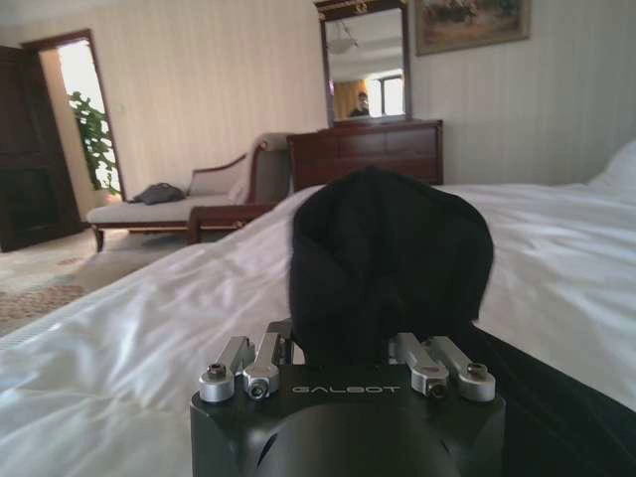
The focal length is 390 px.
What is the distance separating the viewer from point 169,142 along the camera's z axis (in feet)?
12.816

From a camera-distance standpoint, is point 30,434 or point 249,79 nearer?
point 30,434

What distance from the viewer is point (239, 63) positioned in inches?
137.30

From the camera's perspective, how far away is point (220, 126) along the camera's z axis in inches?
145.92

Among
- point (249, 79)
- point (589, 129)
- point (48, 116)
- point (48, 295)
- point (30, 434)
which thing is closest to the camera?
point (30, 434)

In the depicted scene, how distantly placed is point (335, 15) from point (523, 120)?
5.539 ft

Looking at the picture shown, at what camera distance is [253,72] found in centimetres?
347.4

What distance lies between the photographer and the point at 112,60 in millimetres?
3834

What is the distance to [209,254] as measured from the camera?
833 mm

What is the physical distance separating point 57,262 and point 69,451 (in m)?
3.705

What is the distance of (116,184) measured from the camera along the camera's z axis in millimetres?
4320

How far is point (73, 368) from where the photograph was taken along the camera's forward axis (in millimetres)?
416

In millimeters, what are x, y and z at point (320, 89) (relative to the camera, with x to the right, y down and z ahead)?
(56, -1313, 3347)

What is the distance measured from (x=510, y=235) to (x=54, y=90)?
499.9 cm

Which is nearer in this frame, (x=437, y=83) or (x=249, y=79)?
(x=437, y=83)

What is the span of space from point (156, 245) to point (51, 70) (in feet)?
7.815

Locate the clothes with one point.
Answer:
(389,248)

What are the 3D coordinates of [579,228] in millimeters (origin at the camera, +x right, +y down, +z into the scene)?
(454, -24, 660)
